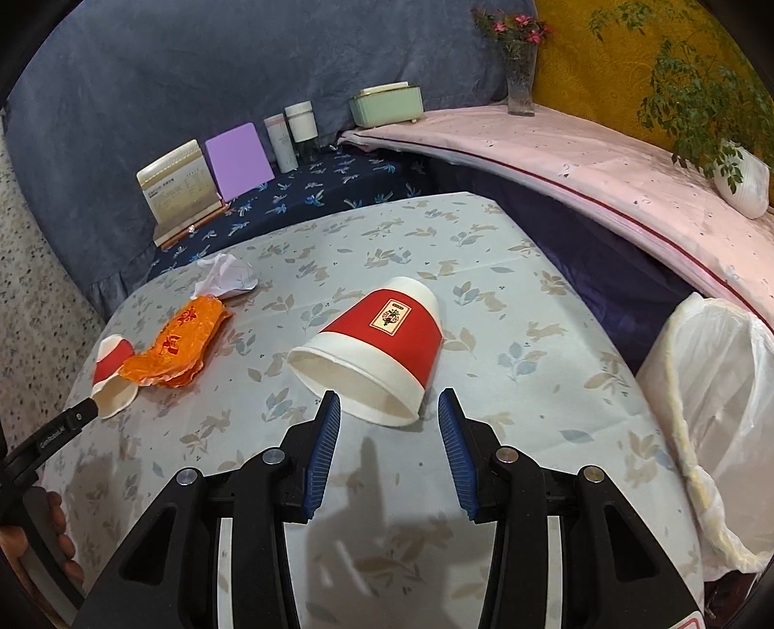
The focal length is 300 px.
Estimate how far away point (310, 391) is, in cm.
19.4
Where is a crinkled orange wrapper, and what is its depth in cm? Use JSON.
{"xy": [173, 361], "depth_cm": 22.2}
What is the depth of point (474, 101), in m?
0.86
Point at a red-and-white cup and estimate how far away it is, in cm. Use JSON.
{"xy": [377, 354], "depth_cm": 15.3}
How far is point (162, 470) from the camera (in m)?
0.16
